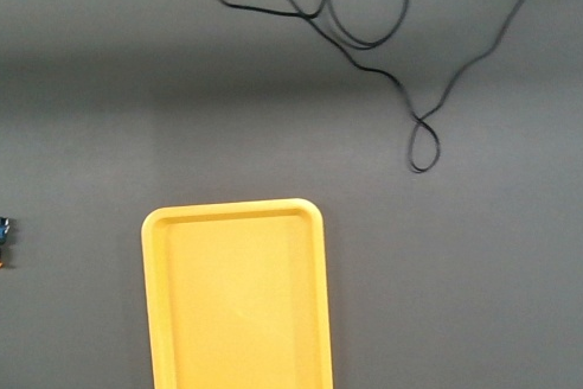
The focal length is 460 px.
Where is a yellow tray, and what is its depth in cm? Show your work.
Location: (235, 272)
Endpoints: (150, 321), (327, 309)
Size in the image = sqrt((327 - 150)^2 + (321 - 309)^2) = 177 px
Actual size ≈ 26.5 cm
Depth = focal length * actual size / size in the image = 460 * 26.5 / 177 = 68.9 cm
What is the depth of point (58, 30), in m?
0.70
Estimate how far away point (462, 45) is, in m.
0.67
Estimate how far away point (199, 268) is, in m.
0.70
